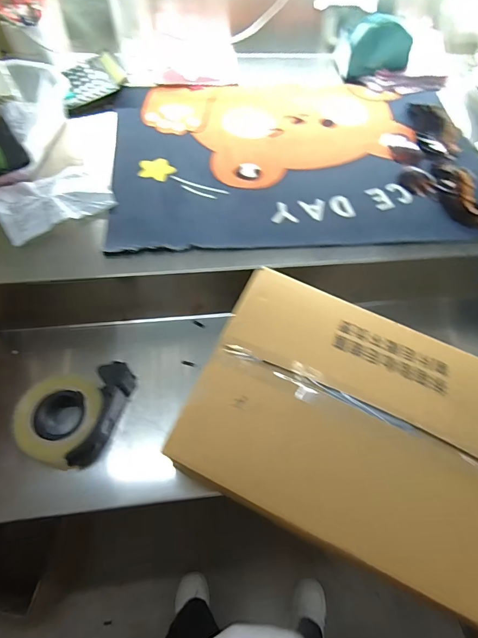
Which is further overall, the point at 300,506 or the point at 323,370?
the point at 323,370

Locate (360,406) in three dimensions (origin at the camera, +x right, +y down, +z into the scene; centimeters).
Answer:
(14.6, 10.6, 44.6)

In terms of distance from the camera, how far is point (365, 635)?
1115 mm

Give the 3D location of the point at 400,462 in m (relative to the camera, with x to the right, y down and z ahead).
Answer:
(0.190, 0.168, 0.435)

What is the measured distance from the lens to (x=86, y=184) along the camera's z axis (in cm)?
60.4

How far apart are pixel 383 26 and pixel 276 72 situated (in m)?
0.227

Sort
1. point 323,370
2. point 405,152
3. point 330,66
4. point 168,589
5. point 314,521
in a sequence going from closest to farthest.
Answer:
point 314,521 < point 323,370 < point 405,152 < point 330,66 < point 168,589

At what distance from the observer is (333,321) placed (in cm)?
50.9

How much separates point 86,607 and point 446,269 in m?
1.306

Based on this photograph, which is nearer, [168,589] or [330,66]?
[330,66]

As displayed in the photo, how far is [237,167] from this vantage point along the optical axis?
0.657 m

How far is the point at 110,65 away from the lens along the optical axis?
2.432 feet

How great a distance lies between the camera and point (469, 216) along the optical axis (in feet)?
2.040

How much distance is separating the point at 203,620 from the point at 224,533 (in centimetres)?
22.1

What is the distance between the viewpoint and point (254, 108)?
756 millimetres

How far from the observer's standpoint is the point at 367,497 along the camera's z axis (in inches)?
16.76

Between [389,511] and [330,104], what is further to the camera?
[330,104]

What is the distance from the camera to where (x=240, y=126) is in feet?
2.359

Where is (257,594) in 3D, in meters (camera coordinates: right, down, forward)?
(0.054, 0.812, 1.087)

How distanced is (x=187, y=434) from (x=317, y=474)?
15.9 centimetres

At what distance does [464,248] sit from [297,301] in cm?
31.3

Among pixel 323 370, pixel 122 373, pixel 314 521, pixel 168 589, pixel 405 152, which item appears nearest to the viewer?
pixel 314 521

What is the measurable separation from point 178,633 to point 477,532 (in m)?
0.958
